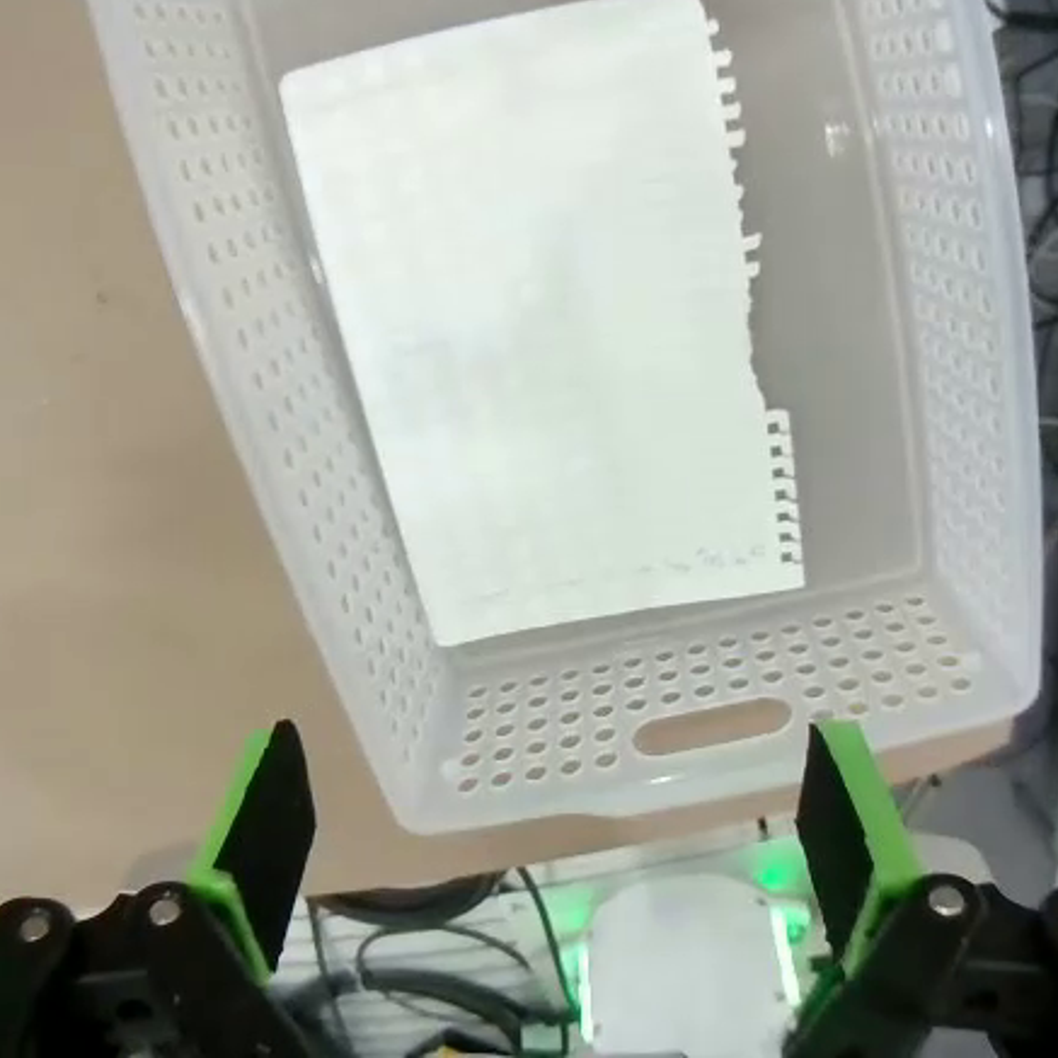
Operator: The paper seen at 521,197: how wide? (in metres) Number only.
Robot: 0.133
Operator: what depth is the paper seen at 521,197 at
(in metres) Number only.
Robot: 0.264
